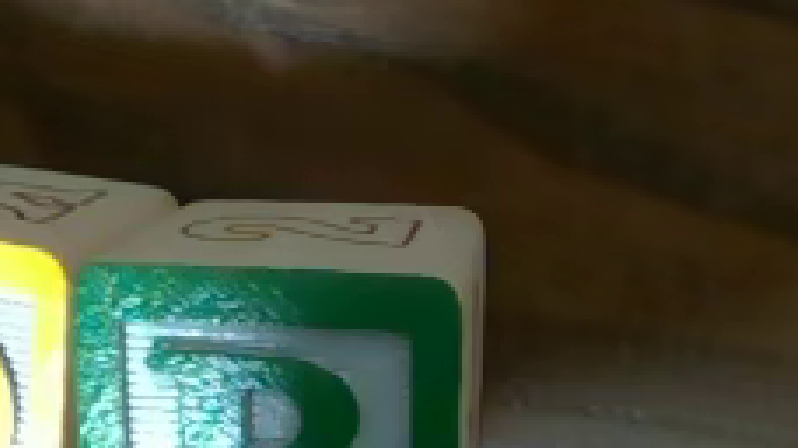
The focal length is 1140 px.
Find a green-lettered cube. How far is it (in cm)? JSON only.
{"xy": [271, 316], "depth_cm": 8.4}
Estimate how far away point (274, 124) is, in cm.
11.1
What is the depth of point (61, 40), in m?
0.11
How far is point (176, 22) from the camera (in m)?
0.11
